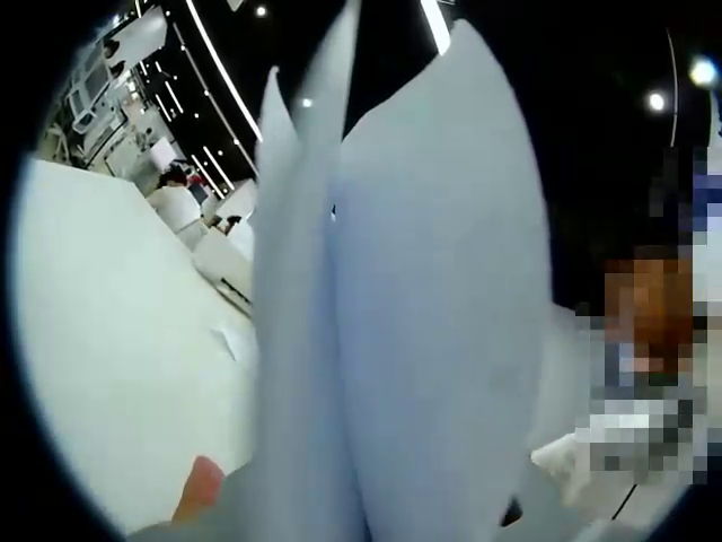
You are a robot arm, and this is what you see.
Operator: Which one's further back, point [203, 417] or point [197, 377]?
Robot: As for point [203, 417] and point [197, 377], the farther away is point [197, 377].
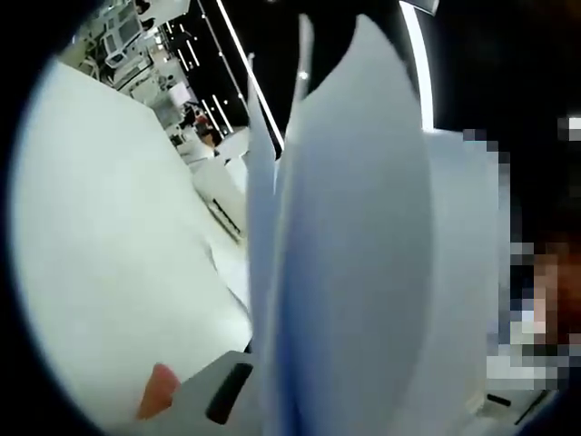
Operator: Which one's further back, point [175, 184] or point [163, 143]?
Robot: As for point [175, 184] and point [163, 143], the farther away is point [163, 143].
